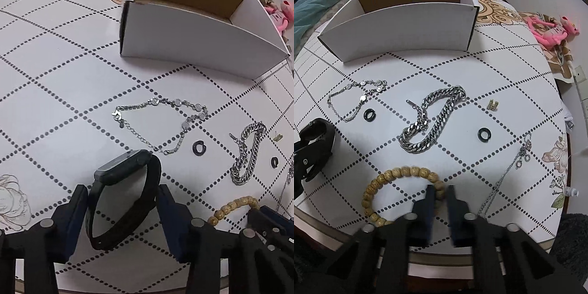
The point at column 85, row 165 — depth?

about 13.9 centimetres

Report the point-to-point distance between the open white box seen at column 193, row 40 and the round table seen at column 18, row 90.

about 17.1 centimetres

I'd like the distance from the camera to the point at column 122, row 239.

about 12.8 centimetres

depth of the open white box seen at column 193, row 40

about 13.7 centimetres

At what distance from the camera does the black smartwatch seen at column 124, row 197 appear?

about 14.3 centimetres

